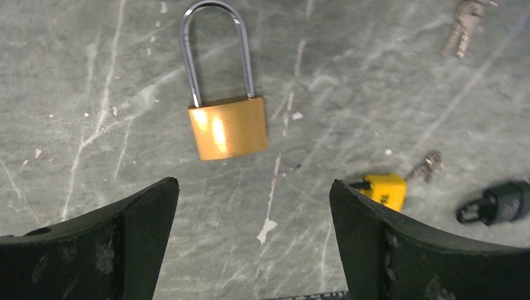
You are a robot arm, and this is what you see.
how far from the brass padlock at x=229, y=123 are the gripper tips right now
In centimeters, please.
7.3

how far from the shackle at x=244, y=46 are the gripper tips right now
In centimeters, please.
10.8

